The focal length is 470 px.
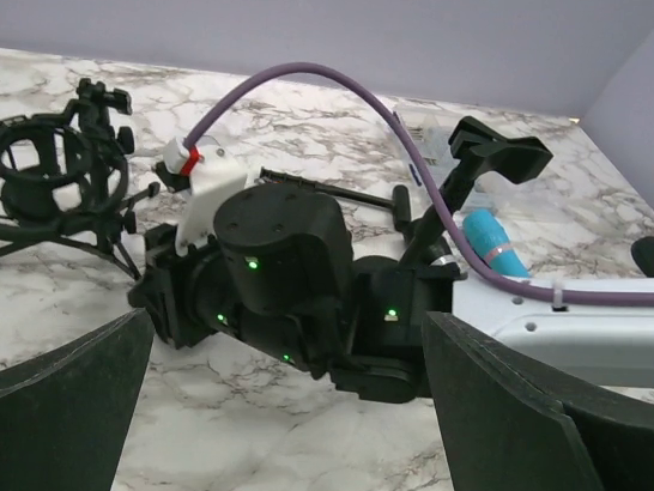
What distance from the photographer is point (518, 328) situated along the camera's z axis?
0.26m

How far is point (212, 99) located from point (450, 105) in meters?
0.45

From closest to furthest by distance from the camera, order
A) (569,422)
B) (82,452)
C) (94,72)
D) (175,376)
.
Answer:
(569,422), (82,452), (175,376), (94,72)

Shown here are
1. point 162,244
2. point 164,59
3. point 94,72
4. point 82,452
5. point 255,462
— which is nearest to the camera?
point 82,452

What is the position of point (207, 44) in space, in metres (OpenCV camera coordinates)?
(-0.181, -0.304, 0.714)

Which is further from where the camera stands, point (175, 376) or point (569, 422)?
point (175, 376)

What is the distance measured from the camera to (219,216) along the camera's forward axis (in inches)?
10.48

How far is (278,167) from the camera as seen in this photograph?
632 mm

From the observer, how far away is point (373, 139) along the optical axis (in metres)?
0.74

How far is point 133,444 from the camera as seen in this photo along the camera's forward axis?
358 mm

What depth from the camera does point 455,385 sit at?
0.388 feet

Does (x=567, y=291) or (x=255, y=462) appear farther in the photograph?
(x=255, y=462)

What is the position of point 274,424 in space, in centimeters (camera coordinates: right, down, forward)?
(-4.6, 15.7, 40.2)

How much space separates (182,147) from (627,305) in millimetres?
278

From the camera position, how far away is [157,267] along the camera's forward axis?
324mm

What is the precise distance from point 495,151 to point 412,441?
26.6 cm

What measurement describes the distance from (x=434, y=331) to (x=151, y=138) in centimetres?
55.2

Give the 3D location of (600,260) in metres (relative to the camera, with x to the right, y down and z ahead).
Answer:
(0.407, 0.023, 0.707)

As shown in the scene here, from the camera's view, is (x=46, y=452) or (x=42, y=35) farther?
(x=42, y=35)

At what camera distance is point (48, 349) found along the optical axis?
1.269 ft

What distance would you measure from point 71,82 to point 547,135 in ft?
2.73

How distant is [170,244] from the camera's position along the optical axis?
33.2 cm

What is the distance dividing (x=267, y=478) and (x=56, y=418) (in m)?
0.32
